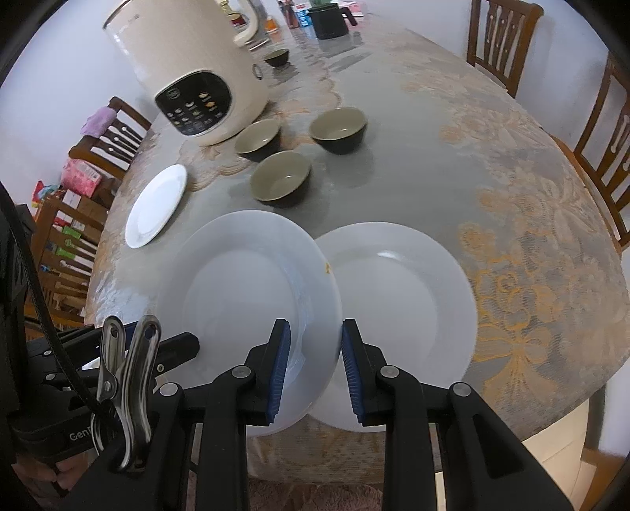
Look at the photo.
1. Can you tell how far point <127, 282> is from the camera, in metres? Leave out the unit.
0.278
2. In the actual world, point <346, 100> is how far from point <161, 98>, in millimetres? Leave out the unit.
255
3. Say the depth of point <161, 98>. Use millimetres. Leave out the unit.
215
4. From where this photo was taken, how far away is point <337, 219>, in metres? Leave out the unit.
0.207
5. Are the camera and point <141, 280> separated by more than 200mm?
Yes.
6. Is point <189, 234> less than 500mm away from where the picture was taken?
Yes.
